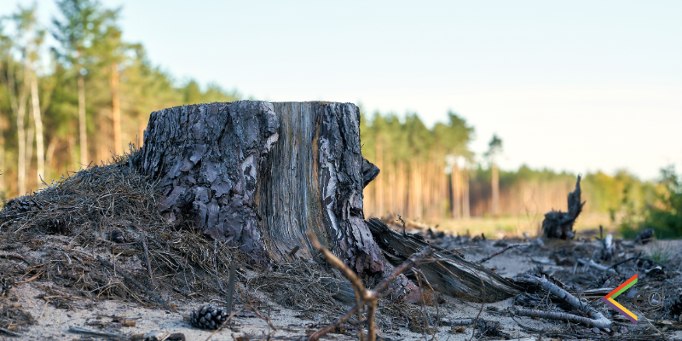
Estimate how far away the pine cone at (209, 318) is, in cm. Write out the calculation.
Edges: (190, 314), (227, 318)
Real size ≈ 22.9 cm
Apparent size = √((227 - 190)² + (318 - 314)²) = 37 px
Focal length ≈ 410 px
Depth = focal length · real size / apparent size = 410 · 22.9 / 37 = 253.8 cm
